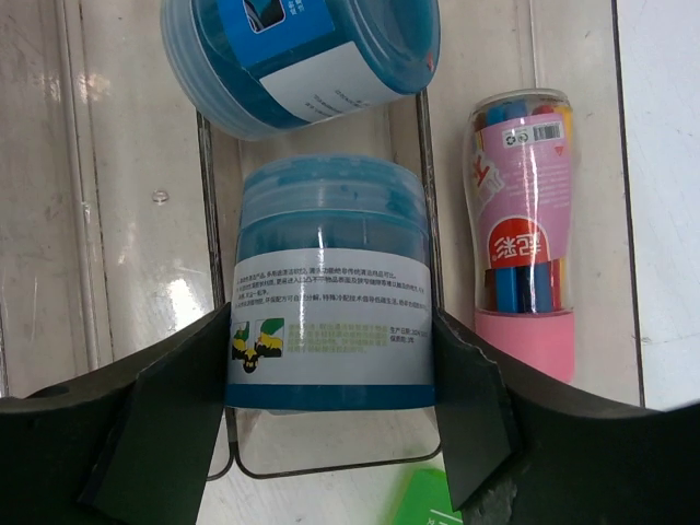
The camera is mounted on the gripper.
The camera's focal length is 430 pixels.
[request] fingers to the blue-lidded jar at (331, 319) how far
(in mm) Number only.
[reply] 41
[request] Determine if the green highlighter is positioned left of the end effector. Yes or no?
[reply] no
